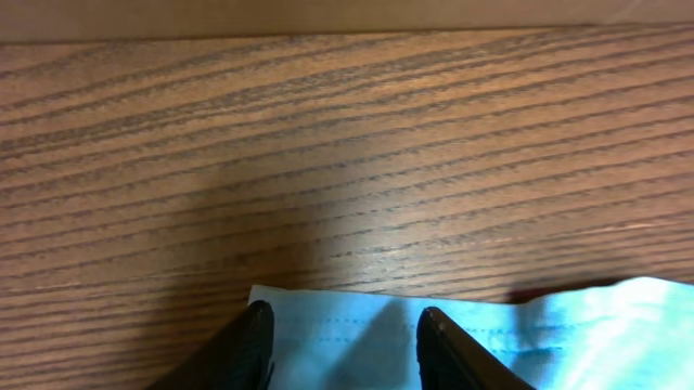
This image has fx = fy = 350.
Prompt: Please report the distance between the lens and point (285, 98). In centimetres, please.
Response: 12.5

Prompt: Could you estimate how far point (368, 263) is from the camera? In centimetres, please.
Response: 11.7

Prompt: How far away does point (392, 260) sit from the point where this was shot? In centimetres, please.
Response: 11.7

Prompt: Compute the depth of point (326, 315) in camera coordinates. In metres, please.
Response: 0.112

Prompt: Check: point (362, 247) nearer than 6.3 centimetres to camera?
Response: No.

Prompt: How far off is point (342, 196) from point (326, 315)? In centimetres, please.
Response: 3.9

